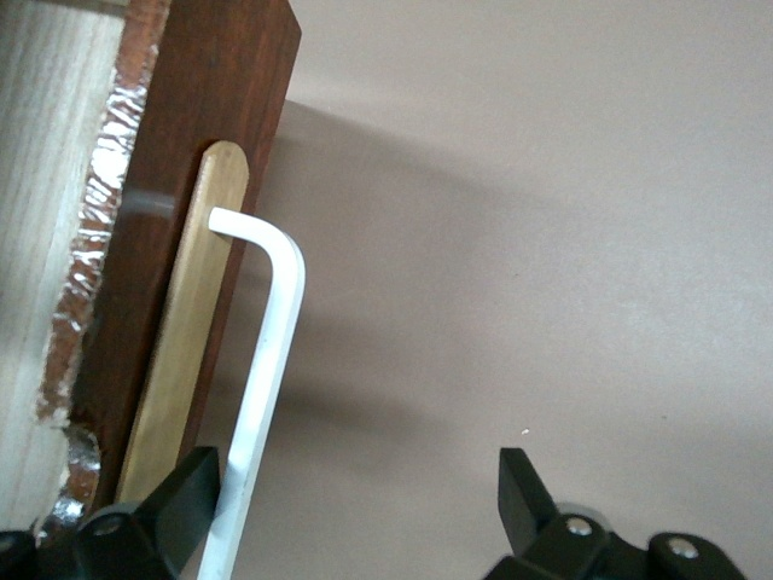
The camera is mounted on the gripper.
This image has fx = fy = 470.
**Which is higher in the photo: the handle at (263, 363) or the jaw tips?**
the handle at (263, 363)

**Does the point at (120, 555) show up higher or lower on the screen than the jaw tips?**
lower

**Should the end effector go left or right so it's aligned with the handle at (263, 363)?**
left

